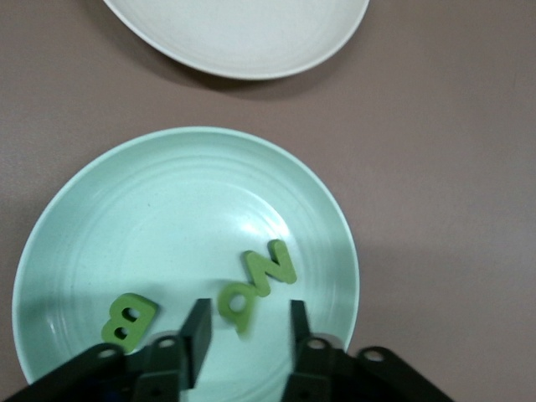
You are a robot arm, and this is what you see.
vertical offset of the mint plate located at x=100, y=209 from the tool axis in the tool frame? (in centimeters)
You'd move 5.7 centimeters up.
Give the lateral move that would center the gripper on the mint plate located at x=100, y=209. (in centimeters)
Should be 8.9 centimeters left.
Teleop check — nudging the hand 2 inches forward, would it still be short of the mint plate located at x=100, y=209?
No.
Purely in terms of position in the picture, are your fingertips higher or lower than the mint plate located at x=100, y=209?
In the picture, the fingertips appear lower than the mint plate located at x=100, y=209.
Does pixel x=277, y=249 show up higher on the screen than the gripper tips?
Yes.
